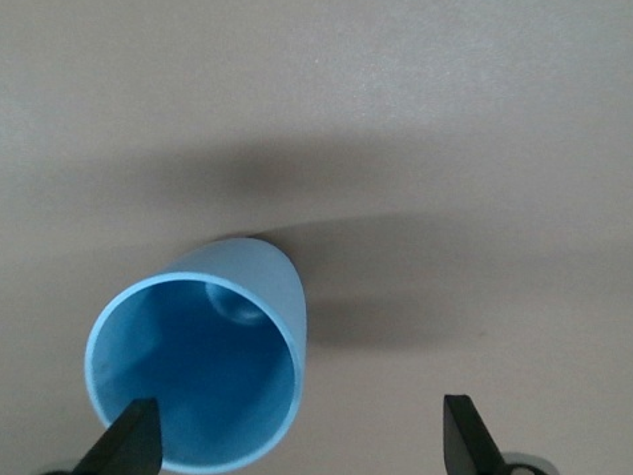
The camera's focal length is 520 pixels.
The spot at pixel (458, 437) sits 13 centimeters from the camera.
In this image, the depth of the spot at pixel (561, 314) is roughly 29 centimeters.
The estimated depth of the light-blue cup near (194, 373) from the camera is 25 centimeters.
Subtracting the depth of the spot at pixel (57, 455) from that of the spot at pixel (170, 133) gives -5 centimeters.
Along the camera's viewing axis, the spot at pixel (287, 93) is 27 centimeters out.
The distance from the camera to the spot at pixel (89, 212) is 29 centimeters.
